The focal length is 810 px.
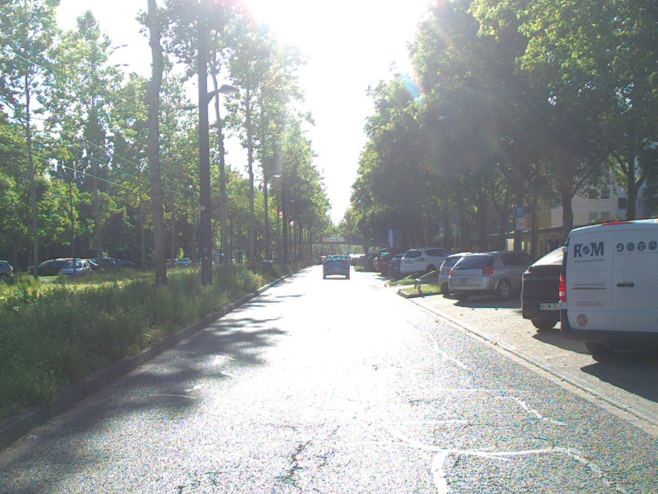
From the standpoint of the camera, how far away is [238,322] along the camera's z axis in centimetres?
1832

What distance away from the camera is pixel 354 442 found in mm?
6803

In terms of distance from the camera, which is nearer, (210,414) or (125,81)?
(210,414)

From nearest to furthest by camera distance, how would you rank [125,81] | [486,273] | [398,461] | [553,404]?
[398,461], [553,404], [486,273], [125,81]

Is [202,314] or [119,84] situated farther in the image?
[119,84]

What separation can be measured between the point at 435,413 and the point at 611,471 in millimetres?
2259

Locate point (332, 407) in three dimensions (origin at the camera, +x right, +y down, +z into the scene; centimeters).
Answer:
(4, 154, 820)

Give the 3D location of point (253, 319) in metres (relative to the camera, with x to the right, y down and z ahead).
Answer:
(-1.76, 1.63, 19.11)

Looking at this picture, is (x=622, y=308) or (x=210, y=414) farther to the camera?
(x=622, y=308)

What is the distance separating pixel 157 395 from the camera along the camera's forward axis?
891cm

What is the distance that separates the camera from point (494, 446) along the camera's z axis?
6623mm

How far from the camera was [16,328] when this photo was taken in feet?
35.3

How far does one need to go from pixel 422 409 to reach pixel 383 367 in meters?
3.08

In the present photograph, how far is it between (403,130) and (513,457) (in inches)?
1879

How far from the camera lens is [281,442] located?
6.69 m

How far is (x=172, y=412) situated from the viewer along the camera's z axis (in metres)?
8.11

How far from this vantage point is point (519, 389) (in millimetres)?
9322

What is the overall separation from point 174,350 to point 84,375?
4354 millimetres

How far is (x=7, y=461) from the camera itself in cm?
609

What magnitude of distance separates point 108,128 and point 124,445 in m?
50.1

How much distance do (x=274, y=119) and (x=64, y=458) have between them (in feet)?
160

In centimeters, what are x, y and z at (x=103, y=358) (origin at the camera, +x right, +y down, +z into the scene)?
(-287, 135, 1037)

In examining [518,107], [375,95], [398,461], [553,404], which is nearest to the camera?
[398,461]
